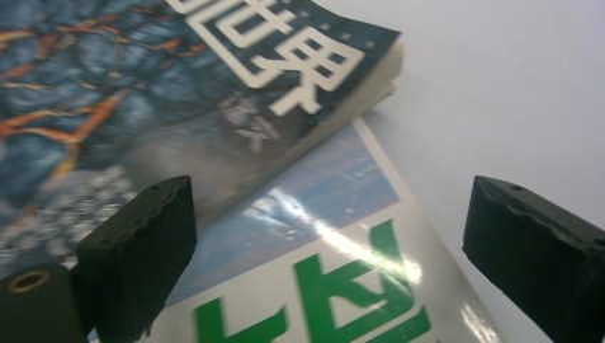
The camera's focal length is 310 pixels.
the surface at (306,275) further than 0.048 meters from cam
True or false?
True
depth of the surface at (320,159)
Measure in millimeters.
Somewhere near 119 millimeters.
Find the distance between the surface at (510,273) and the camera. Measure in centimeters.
Depth: 7.3 centimeters.
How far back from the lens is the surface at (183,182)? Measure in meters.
Approximately 0.085 meters.
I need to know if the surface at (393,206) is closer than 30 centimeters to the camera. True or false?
True
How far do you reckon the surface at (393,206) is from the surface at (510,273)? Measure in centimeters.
Just about 4.2 centimeters.
